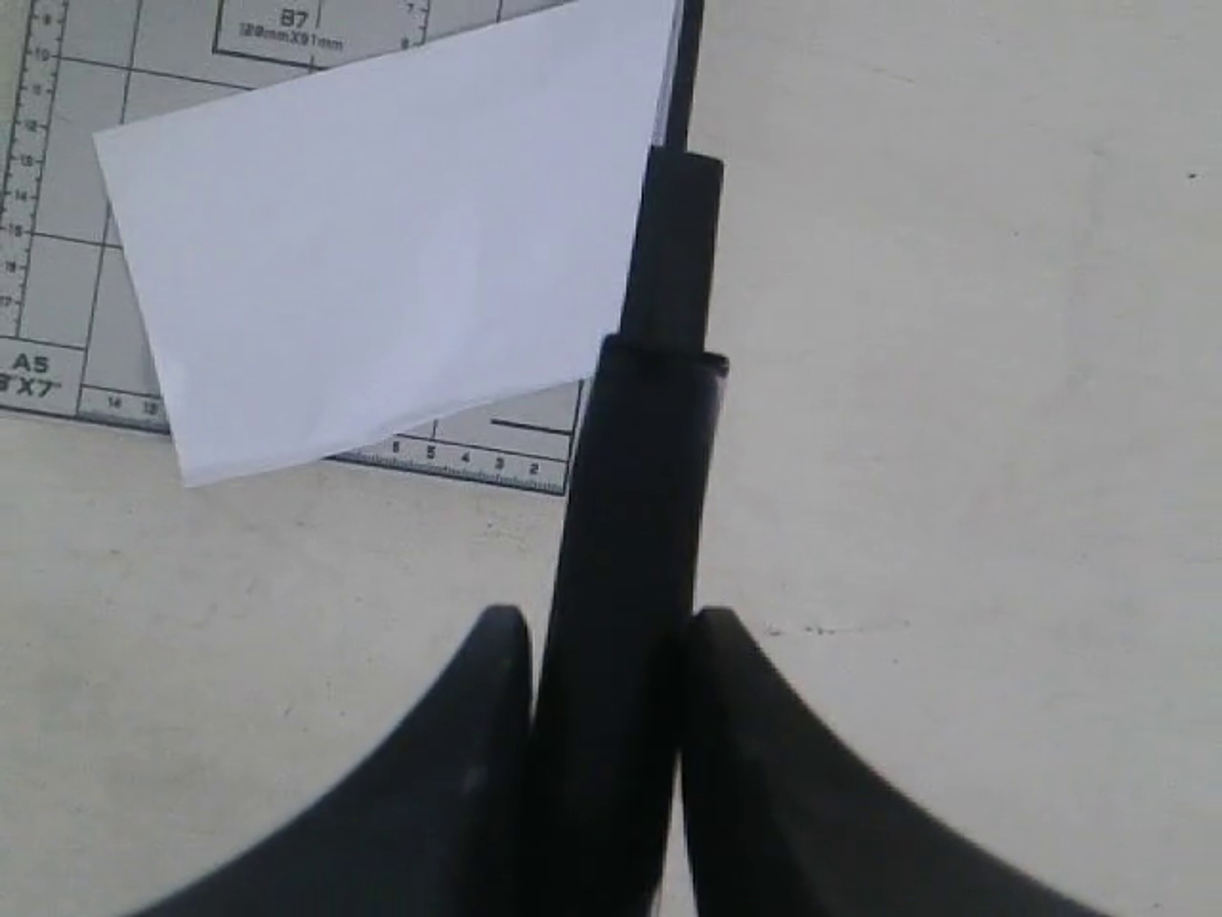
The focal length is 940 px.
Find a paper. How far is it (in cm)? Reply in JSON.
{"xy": [379, 247], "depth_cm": 27.4}
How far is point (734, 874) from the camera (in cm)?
6.4
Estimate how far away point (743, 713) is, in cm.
8.8
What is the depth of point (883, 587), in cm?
31.2
